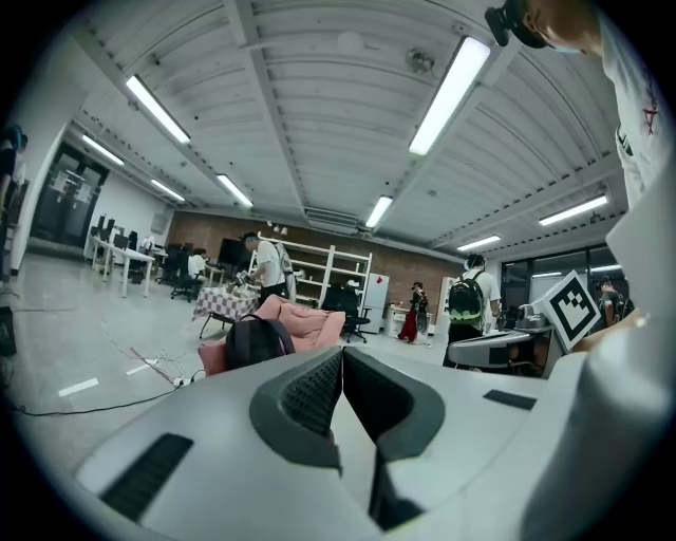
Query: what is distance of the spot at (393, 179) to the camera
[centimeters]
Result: 242 centimeters.
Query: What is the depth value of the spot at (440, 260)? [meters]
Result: It's 4.85 meters away.
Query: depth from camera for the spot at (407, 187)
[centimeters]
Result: The spot at (407, 187) sits about 224 centimeters away.
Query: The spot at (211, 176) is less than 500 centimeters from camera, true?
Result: yes
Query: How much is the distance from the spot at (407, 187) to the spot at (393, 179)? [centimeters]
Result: Around 33 centimeters, point to point.
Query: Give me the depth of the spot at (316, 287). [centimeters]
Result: 429 centimeters from the camera.
